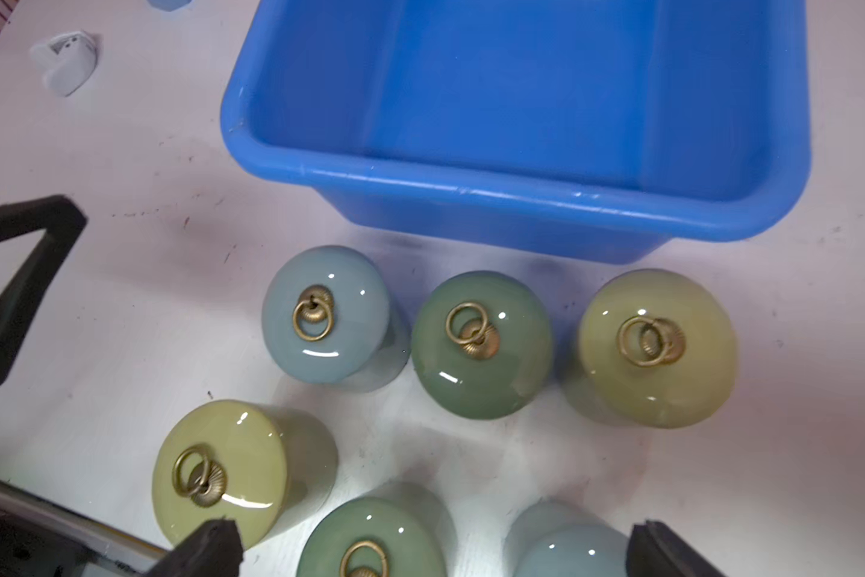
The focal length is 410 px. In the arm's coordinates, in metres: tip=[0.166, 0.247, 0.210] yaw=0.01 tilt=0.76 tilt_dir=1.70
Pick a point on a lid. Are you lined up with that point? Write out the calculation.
Lid: pixel (482, 334)
Going straight down, the gripper lands at: (475, 476)
Error right in the image: about 0.008 m
Error up in the image: about 0.074 m
Image right, in the arm's axes = (cos(yaw), sin(yaw)) = (cos(0.01), sin(0.01)) = (1.000, 0.010)
Image up, in the arm's axes = (-sin(yaw), cos(yaw)) = (-0.010, 1.000)
Move = error right * image right + error up * image up = 0.008 * (1.000, 0.010) + 0.074 * (-0.010, 1.000) = (0.007, 0.074) m
Goal = tip + move = (0.166, 0.247) + (0.007, 0.074) = (0.173, 0.321) m
Distance to move = sqrt(0.007^2 + 0.074^2) = 0.074 m
Lined up (within 0.02 m)? 0.074 >= 0.02, so no
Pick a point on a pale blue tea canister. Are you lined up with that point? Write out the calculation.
Pale blue tea canister: pixel (334, 324)
Going straight down, the gripper lands at: (475, 476)
Error right in the image: about -0.077 m
Error up in the image: about 0.082 m
Image right, in the arm's axes = (cos(yaw), sin(yaw)) = (cos(0.01), sin(0.01)) = (1.000, 0.010)
Image up, in the arm's axes = (-sin(yaw), cos(yaw)) = (-0.010, 1.000)
Move = error right * image right + error up * image up = -0.077 * (1.000, 0.010) + 0.082 * (-0.010, 1.000) = (-0.078, 0.081) m
Goal = tip + move = (0.166, 0.247) + (-0.078, 0.081) = (0.088, 0.328) m
Distance to move = sqrt((-0.078)^2 + 0.081^2) = 0.112 m
Lined up (within 0.02 m)? 0.112 >= 0.02, so no
